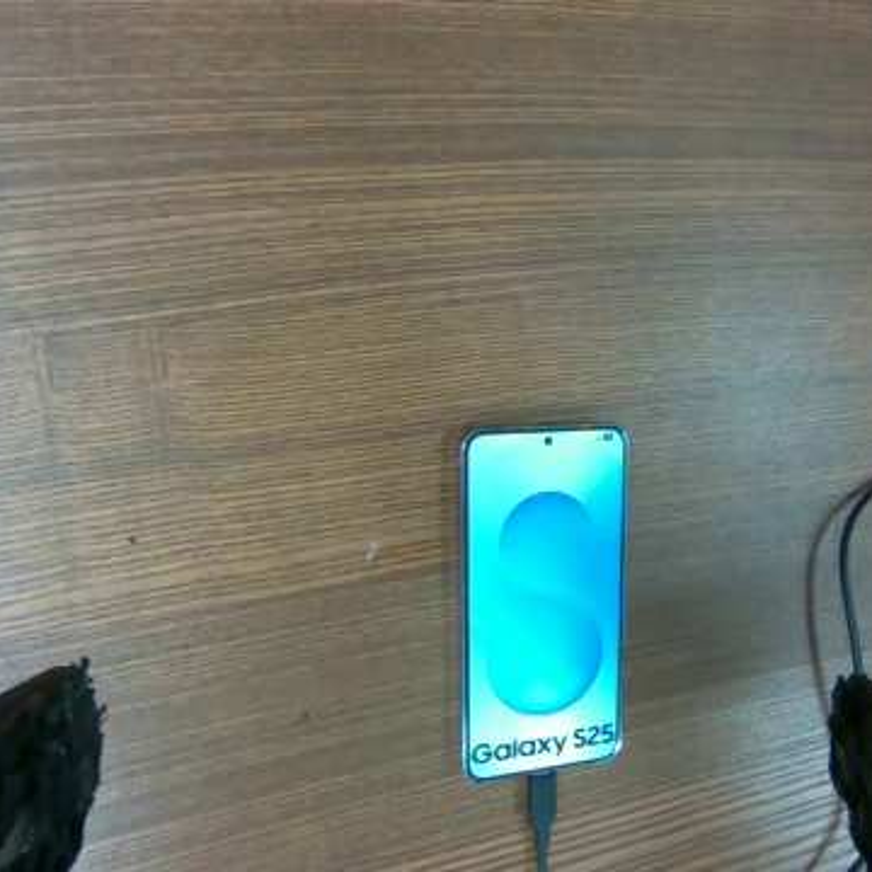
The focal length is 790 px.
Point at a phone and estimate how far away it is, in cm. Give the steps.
Pixel: (541, 492)
Opposite edges: (545, 429), (545, 769)
Size in the image = 769 - 429 = 340 px
True size ~ 14.3 cm
Distance = focal length * true size / size in the image = 790 * 14.3 / 340 = 33.2 cm
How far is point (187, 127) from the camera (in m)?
0.266
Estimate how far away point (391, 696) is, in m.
0.313
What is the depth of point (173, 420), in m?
0.276
